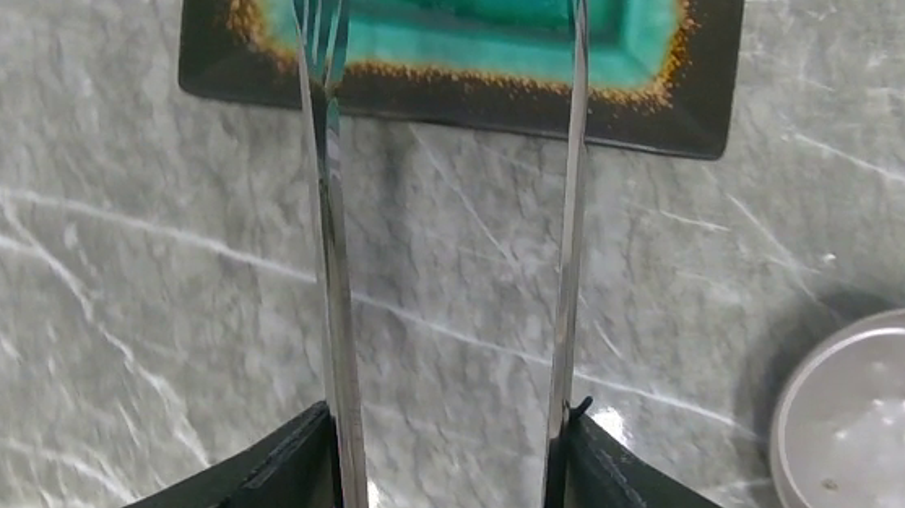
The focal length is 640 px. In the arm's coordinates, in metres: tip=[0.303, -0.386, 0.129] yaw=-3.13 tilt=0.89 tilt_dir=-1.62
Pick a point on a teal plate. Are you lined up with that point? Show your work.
Teal plate: pixel (462, 41)
Where the gripper would land if lowered vertically: (444, 390)
Error right in the image ≈ 0.006 m
Error up in the image ≈ 0.137 m
Image right, in the arm's axes = (cos(yaw), sin(yaw)) = (cos(-3.13), sin(-3.13)) = (-1.000, -0.012)
Image up, in the arm's axes = (-sin(yaw), cos(yaw)) = (0.012, -1.000)
Move = error right · image right + error up · image up = 0.006 · (-1.000, -0.012) + 0.137 · (0.012, -1.000) = (-0.004, -0.137) m
New position = tip + move = (0.303, -0.386) + (-0.004, -0.137) = (0.299, -0.523) m
Distance to move = √((-0.004)² + (-0.137)²) = 0.137 m
Lined up (within 0.02 m)? 0.137 ≥ 0.02, so no
